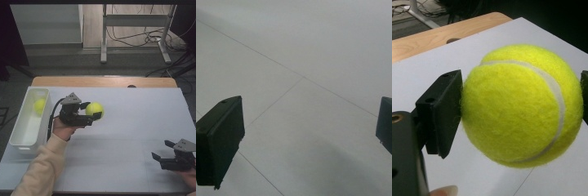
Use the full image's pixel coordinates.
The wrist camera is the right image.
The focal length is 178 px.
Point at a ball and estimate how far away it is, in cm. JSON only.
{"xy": [522, 105], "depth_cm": 8.2}
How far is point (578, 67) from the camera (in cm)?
44.3
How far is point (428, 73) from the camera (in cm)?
32.3
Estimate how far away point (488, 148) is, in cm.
9.4
